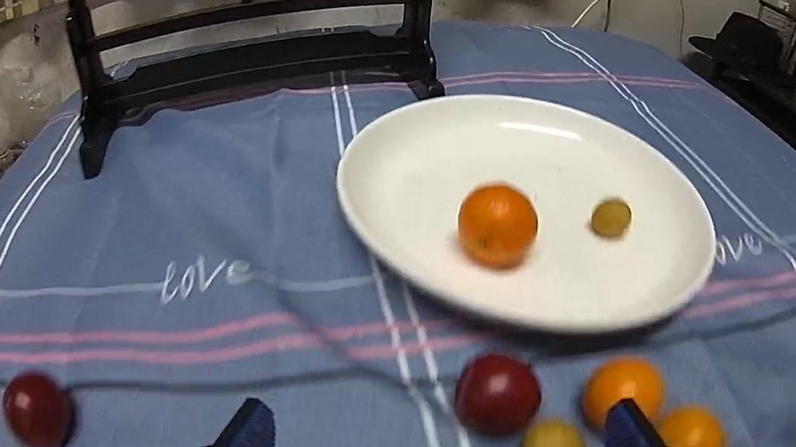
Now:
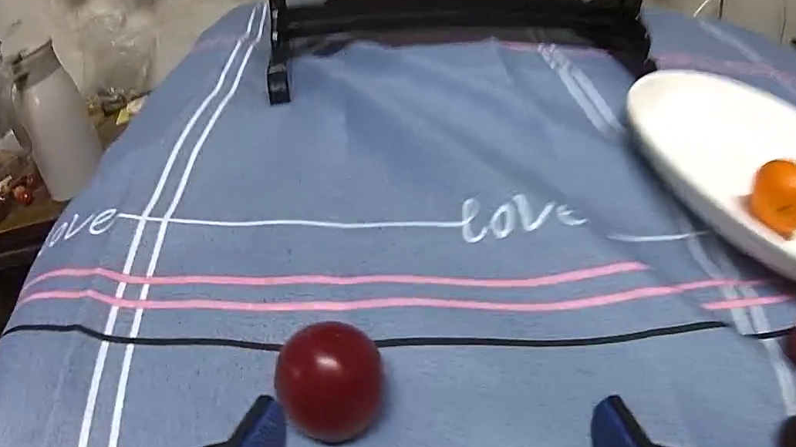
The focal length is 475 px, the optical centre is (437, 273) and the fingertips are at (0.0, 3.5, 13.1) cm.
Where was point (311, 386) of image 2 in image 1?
[16, 416]
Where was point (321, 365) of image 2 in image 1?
[20, 402]
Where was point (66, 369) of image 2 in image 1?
out of view
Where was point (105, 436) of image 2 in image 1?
out of view
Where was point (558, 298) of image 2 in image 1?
[207, 349]
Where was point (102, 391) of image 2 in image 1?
out of view
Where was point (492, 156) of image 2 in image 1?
[205, 219]
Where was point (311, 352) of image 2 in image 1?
[16, 392]
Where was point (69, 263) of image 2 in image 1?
out of view
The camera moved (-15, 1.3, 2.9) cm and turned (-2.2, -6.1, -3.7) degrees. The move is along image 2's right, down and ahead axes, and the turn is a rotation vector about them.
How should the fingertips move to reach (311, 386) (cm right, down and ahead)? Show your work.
Match in image 1: (16, 416)
Lens distortion: too large to triangulate
Depth ≈ 14.5 cm
Right of the camera ≈ -4.0 cm
Down from the camera ≈ 3.6 cm
Offset = (right, down, depth) - fingertips = (-4.0, 3.6, 14.5) - (0.0, 3.5, 13.1) = (-4.0, 0.1, 1.4) cm
Is that point where the fingertips would close? maybe
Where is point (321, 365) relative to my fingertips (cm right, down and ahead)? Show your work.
Match in image 1: (20, 402)
Lens distortion: too large to triangulate
Depth ≈ 14.7 cm
Right of the camera = (x - centre x) * depth / focal length = (321 - 437) * 14.7 / 475 = -3.6 cm
Down from the camera = (y - centre y) * depth / focal length = (365 - 273) * 14.7 / 475 = 2.8 cm
Offset = (right, down, depth) - fingertips = (-3.6, 2.8, 14.7) - (0.0, 3.5, 13.1) = (-3.6, -0.7, 1.6) cm
Is that point where the fingertips would close? no
